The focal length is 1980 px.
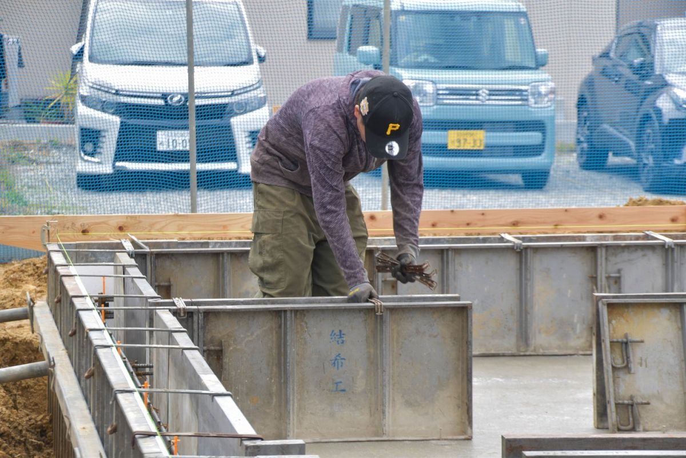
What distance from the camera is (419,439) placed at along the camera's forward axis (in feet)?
38.1

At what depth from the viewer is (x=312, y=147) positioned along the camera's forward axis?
10.9 metres

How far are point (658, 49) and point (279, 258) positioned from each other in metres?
11.4

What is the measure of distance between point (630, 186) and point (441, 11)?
2937 millimetres

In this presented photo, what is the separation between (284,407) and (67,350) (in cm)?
139

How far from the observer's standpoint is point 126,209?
63.2 ft

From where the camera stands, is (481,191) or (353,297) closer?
(353,297)

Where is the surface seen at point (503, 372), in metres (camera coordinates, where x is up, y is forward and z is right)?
(-1.07, 14.70, 1.19)

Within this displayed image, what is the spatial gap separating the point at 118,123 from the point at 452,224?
348cm

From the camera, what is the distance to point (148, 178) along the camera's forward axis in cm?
1955

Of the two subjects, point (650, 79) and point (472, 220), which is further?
point (650, 79)

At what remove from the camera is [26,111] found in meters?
19.2

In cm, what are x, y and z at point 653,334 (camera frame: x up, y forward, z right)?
(-65, 1229, 192)

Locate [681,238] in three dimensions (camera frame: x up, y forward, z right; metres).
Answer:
(-0.08, 16.83, 2.87)

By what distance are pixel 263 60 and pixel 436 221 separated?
2.90m

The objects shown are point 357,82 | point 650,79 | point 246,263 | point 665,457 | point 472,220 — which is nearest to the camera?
point 665,457

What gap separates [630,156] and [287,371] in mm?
11844

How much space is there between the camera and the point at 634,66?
22.7 meters

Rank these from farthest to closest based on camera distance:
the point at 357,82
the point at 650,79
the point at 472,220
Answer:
1. the point at 650,79
2. the point at 472,220
3. the point at 357,82

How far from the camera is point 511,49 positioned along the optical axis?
22.2 metres

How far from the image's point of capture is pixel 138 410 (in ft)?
24.3

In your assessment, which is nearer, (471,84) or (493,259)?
(493,259)

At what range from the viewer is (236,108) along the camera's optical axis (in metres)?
20.2
